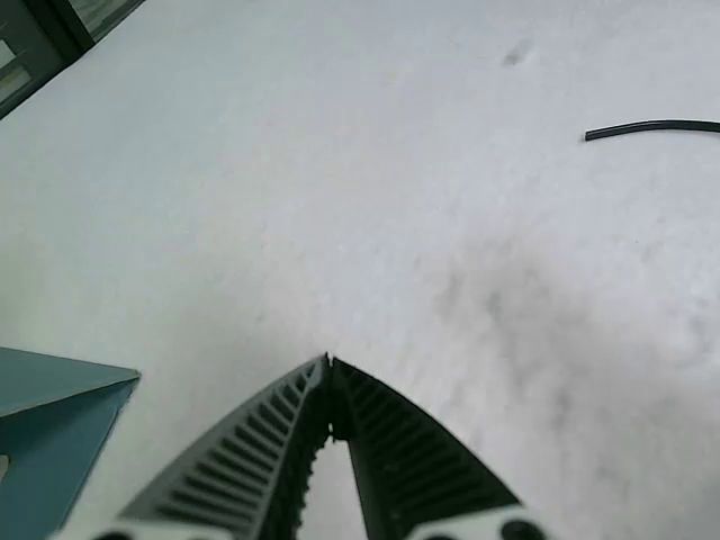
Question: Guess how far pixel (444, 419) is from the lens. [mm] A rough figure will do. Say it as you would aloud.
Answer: one hundred eighty-seven millimetres

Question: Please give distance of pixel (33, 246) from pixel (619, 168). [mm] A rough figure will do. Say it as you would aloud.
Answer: two hundred eighty-four millimetres

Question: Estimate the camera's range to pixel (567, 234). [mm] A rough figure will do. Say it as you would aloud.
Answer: two hundred twenty millimetres

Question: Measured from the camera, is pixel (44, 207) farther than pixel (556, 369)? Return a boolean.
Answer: true

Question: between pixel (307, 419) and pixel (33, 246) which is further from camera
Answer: pixel (33, 246)

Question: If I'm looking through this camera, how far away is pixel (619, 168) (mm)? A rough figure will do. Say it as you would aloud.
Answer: two hundred thirty-three millimetres

